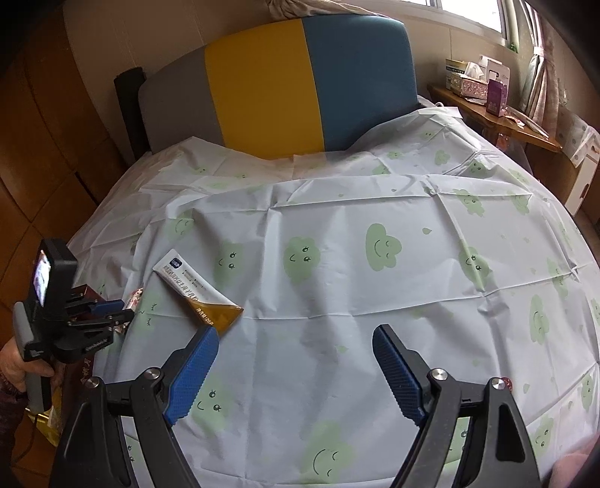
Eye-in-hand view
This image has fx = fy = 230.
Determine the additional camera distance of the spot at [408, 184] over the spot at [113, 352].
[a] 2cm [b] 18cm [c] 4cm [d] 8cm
[d]
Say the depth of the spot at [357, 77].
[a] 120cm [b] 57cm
[b]
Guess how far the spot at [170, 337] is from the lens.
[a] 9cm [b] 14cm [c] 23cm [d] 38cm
[c]
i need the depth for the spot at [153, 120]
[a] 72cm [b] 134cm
[a]
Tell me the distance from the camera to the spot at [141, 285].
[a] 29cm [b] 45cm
[a]
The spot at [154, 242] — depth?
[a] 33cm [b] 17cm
[a]
